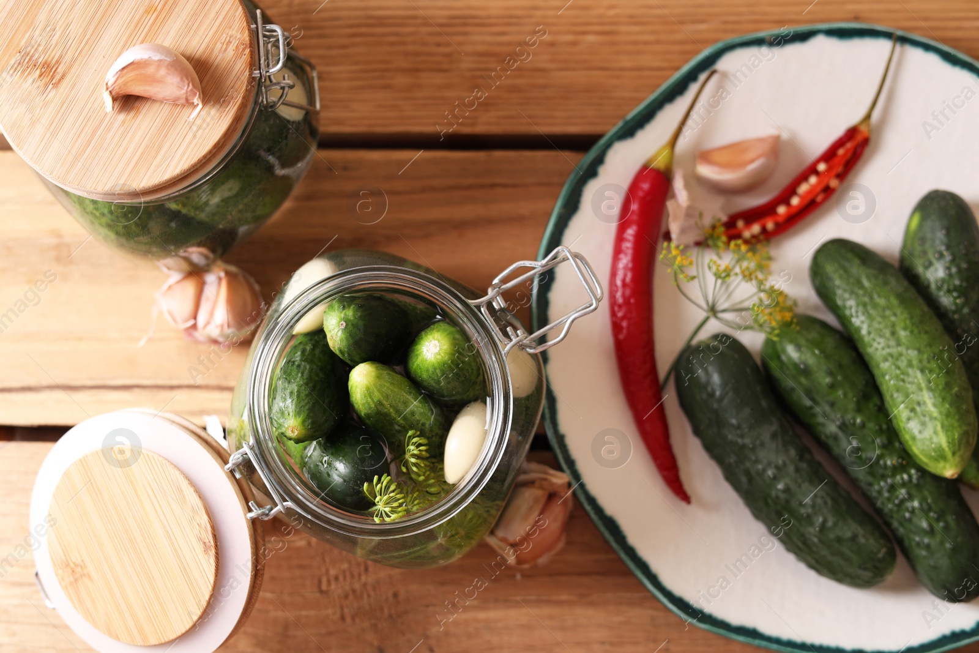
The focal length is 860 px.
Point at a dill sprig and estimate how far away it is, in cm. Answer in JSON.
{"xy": [729, 285], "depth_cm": 35.1}
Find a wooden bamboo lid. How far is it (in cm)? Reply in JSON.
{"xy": [132, 544], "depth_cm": 29.0}
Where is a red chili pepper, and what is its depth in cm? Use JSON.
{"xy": [641, 303], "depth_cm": 34.3}
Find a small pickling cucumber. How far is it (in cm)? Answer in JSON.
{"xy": [776, 465], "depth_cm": 32.5}
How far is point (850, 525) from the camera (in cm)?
32.2
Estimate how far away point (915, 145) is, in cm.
35.1
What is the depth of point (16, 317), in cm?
35.3
